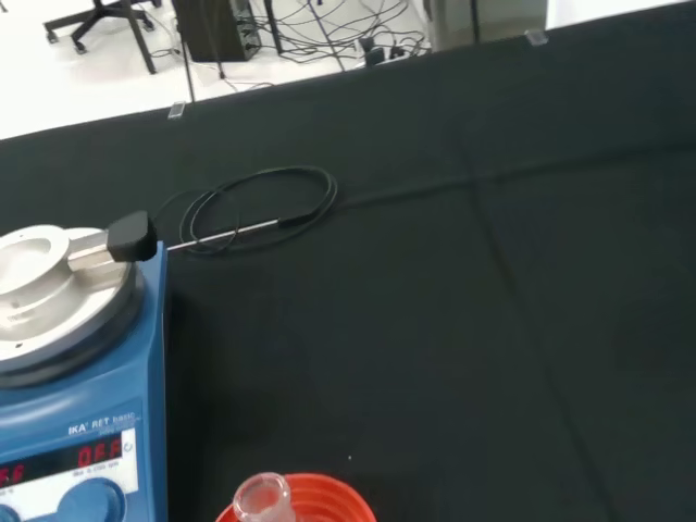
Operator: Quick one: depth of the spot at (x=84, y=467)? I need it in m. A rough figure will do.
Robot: 0.40 m.
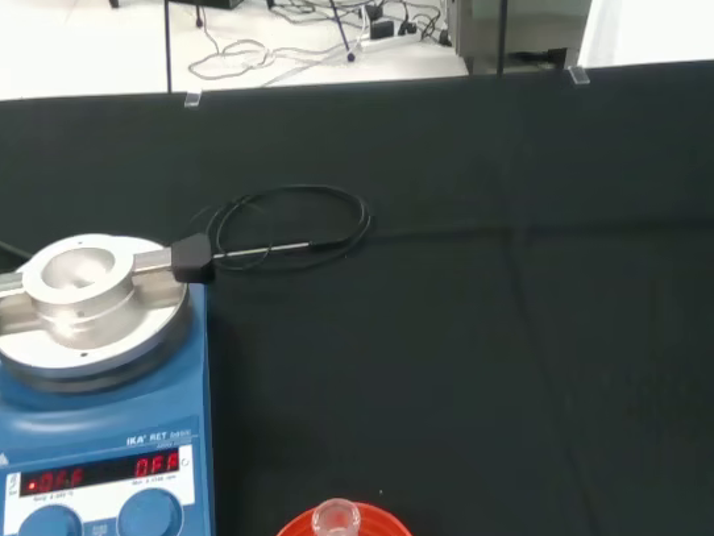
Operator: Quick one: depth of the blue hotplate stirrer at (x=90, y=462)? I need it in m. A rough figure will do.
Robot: 0.54 m.
